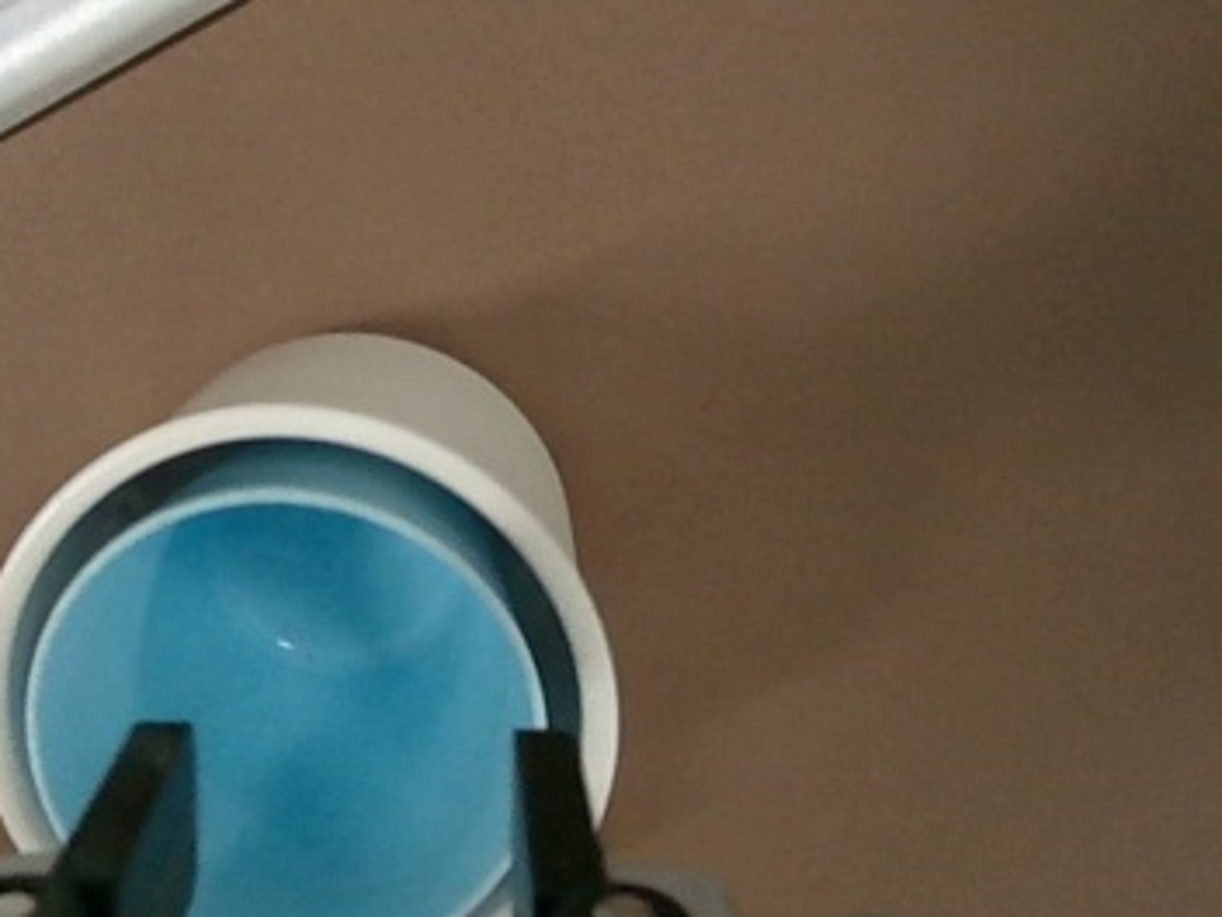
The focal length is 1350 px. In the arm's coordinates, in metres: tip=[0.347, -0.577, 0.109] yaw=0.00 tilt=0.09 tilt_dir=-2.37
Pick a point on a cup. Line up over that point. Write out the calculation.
Cup: pixel (321, 567)
Spot straight below the gripper: (412, 576)
Error right in the picture ≈ -0.018 m
Error up in the picture ≈ 0.000 m
Picture right, in the arm's axes = (cos(yaw), sin(yaw)) = (cos(0.00), sin(0.00)) = (1.000, 0.000)
Picture up, in the arm's axes = (-sin(yaw), cos(yaw)) = (0.000, 1.000)
Move = error right × picture right + error up × picture up = -0.018 × (1.000, 0.000) + 0.000 × (0.000, 1.000) = (-0.018, 0.000) m
Target = tip + move = (0.347, -0.577) + (-0.018, 0.000) = (0.329, -0.577) m
Length of the move = √((-0.018)² + 0.000²) = 0.018 m
Already lined up (within 0.02 m)? 0.018 < 0.02, so yes
